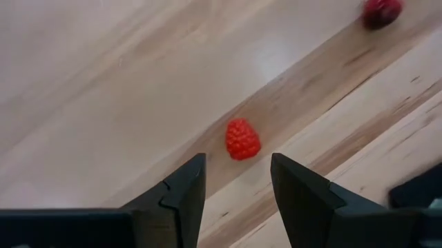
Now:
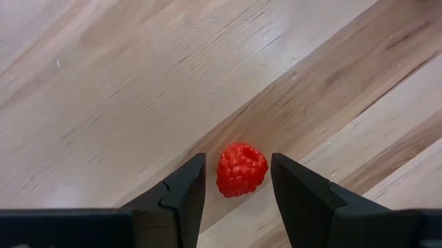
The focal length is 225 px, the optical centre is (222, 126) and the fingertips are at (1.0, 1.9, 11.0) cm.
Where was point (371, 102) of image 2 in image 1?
[336, 102]
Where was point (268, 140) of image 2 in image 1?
[262, 125]
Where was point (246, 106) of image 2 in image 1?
[247, 100]
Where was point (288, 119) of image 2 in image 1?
[277, 111]
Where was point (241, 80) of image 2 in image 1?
[244, 82]
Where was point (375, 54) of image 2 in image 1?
[337, 68]
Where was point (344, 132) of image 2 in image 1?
[317, 122]
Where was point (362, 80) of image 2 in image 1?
[329, 85]
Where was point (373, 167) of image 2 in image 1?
[339, 150]
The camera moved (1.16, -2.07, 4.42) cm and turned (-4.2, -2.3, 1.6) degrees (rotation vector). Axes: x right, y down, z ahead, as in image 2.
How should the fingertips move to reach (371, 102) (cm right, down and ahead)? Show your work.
Match in image 1: (336, 102)
Lens distortion: small
Corrected for the turn = (336, 102) rotated by (4.2, 2.3, -1.6) degrees = (348, 81)
Shift in x = 348 - 371 = -23 px
Pixels from centre = 348 - 222 = 126 px
Depth = (focal length * move right - pixels from centre * move ahead) / shift = (225 * 1.16 - 126 * 4.42) / (-23) = (261 - 556.92) / (-23) = -295.92 / (-23) = 12.9 cm
Right of the camera ~ 8.7 cm
Down from the camera ~ -1.3 cm
Offset = (right, down, depth) - fingertips = (8.7, -1.3, 12.9) - (1.0, 1.9, 11.0) = (7.7, -3.2, 1.9) cm
Would closing now pinch that exact spot? no
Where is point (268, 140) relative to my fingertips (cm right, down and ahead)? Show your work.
Match in image 1: (262, 125)
Lens distortion: small
Corrected for the turn = (262, 125) rotated by (4.2, 2.3, -1.6) degrees = (271, 107)
Shift in y = 107 - 140 = -33 px
Pixels from centre = 107 - 126 = -19 px
Depth = (focal length * move down - pixels from centre * move ahead) / shift = (225 * (-2.07) - (-19) * 4.42) / (-33) = (-465.75 - (-83.98)) / (-33) = -381.77 / (-33) = 11.6 cm
Right of the camera = (x - centre x) * depth / focal length = (268 - 222) * 11.6 / 225 = 2.4 cm
Down from the camera = (y - centre y) * depth / focal length = (140 - 126) * 11.6 / 225 = 0.7 cm
Offset = (right, down, depth) - fingertips = (2.4, 0.7, 11.6) - (1.0, 1.9, 11.0) = (1.4, -1.2, 0.6) cm
Would closing now pinch that exact spot? maybe
